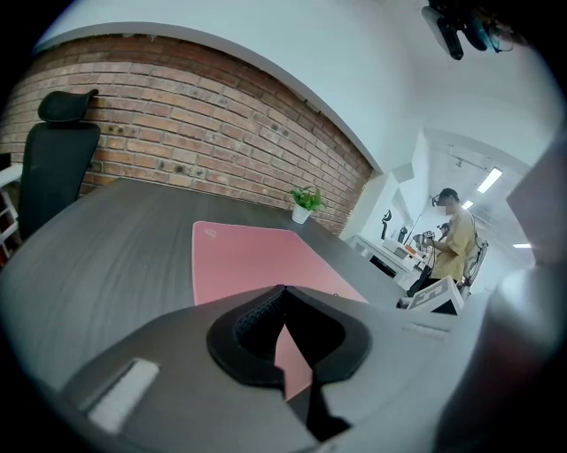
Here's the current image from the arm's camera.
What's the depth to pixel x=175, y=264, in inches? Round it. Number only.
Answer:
8
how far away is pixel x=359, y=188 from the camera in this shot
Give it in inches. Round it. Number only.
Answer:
49
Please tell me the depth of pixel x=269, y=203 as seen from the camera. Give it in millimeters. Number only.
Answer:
832
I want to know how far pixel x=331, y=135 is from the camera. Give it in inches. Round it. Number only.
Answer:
32
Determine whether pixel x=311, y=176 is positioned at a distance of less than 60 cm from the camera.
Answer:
no
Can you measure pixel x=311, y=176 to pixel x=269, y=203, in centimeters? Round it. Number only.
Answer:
35
